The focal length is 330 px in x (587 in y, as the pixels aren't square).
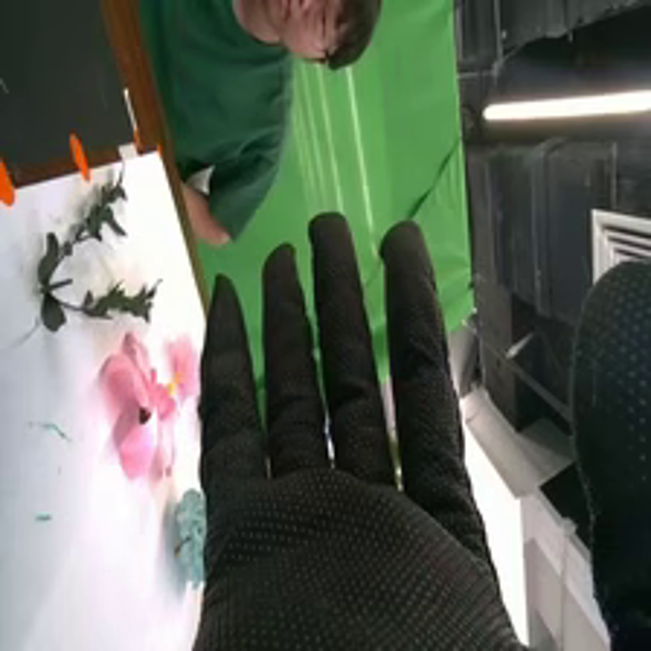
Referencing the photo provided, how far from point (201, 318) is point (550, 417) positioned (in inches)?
83.75

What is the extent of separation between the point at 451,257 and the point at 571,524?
44.64 inches

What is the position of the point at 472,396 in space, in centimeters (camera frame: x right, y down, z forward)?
(96.6, 27.8, 220.8)

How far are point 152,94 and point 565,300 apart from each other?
172.6 centimetres

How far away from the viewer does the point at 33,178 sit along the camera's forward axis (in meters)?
0.184

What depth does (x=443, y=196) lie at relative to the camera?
1.205 metres

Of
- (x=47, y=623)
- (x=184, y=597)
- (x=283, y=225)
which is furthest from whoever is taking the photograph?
(x=283, y=225)

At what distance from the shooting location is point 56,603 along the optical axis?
148mm

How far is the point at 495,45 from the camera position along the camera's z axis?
1575 millimetres

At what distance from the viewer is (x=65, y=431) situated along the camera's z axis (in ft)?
0.565

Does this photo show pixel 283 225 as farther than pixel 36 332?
Yes

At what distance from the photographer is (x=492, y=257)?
185.2cm

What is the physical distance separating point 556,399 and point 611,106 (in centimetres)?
92.1

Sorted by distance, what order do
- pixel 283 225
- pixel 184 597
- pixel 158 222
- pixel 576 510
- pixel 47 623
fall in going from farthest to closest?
pixel 576 510 → pixel 283 225 → pixel 158 222 → pixel 184 597 → pixel 47 623

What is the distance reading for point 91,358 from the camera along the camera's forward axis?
8.03 inches

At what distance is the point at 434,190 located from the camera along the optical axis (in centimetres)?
119.7

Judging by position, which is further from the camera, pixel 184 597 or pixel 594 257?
pixel 594 257

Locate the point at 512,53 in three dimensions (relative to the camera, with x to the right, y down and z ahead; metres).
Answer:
(0.870, -0.719, 1.540)

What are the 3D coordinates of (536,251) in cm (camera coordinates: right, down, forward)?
(101.5, -19.9, 159.7)

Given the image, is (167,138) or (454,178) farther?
(454,178)

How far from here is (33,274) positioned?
171 mm

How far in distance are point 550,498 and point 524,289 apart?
2.160 ft

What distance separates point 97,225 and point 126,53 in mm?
185
